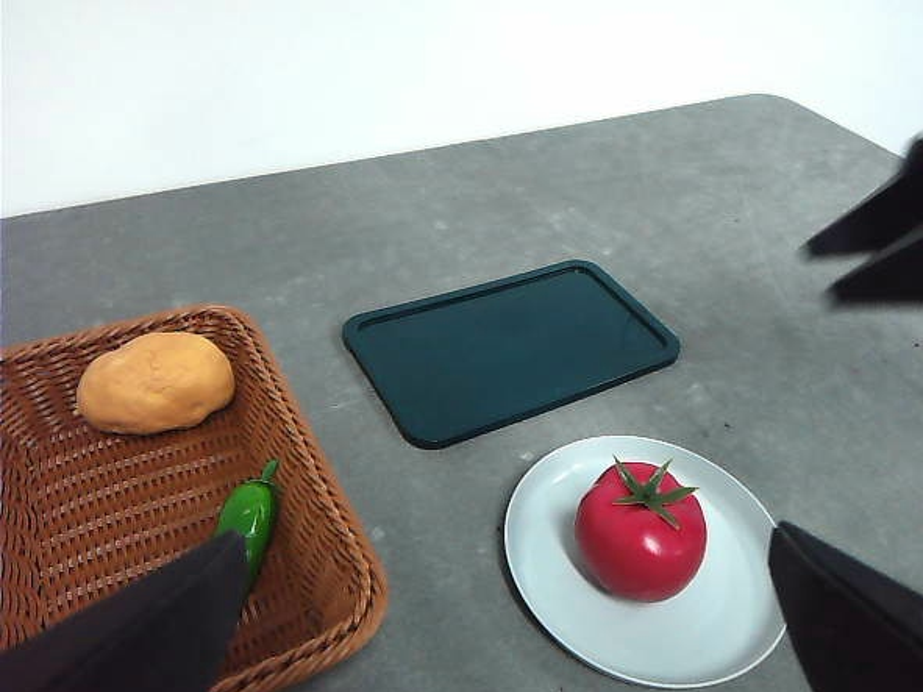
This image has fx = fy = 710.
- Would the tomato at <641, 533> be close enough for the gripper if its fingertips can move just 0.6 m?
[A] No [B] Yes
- B
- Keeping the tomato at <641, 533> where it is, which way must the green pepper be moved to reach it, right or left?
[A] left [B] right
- B
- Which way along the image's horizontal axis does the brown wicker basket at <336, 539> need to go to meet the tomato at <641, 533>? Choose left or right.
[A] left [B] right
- B
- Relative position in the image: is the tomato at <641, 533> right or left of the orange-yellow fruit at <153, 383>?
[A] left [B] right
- B
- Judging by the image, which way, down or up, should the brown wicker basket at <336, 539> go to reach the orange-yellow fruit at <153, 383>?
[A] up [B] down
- A
